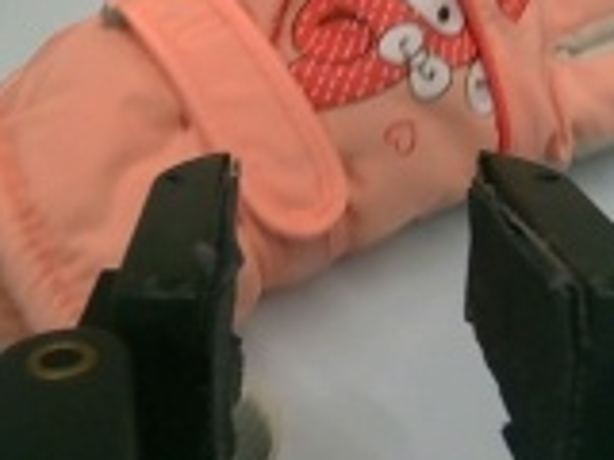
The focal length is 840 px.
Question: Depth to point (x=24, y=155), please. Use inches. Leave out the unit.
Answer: 6.6

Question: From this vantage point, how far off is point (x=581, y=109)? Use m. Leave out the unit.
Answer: 0.189

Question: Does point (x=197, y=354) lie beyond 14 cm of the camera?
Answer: No.

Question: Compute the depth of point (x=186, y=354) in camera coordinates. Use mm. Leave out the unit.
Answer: 77

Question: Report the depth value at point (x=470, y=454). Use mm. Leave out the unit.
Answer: 182

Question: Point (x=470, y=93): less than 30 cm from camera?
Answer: Yes.

